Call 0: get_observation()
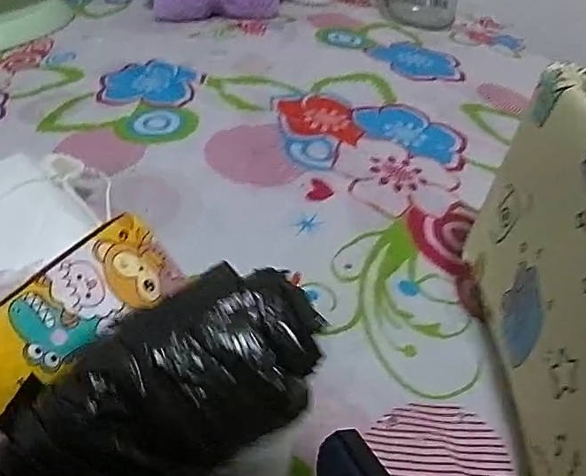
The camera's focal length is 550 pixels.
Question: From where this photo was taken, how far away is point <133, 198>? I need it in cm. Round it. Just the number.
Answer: 25

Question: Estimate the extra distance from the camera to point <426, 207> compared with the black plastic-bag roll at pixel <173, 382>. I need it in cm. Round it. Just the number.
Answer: 16

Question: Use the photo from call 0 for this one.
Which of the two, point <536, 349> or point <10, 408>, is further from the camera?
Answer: point <536, 349>

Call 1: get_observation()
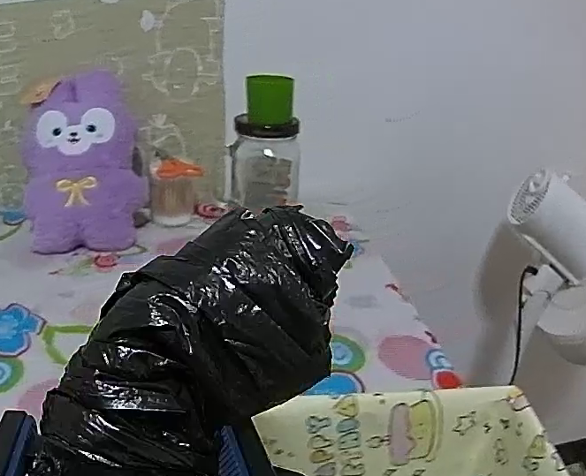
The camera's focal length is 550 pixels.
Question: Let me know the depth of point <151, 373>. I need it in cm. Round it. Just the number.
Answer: 10

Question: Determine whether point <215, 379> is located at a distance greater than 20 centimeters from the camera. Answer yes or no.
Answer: no

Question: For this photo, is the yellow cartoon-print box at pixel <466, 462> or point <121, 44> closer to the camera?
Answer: yellow cartoon-print box at pixel <466, 462>

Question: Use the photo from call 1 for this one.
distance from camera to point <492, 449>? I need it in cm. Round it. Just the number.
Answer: 28

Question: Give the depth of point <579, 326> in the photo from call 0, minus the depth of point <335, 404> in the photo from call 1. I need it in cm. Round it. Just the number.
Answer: -12

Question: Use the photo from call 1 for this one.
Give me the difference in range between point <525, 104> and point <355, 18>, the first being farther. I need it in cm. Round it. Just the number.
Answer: 10

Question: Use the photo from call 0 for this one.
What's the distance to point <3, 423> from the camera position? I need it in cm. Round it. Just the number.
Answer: 12

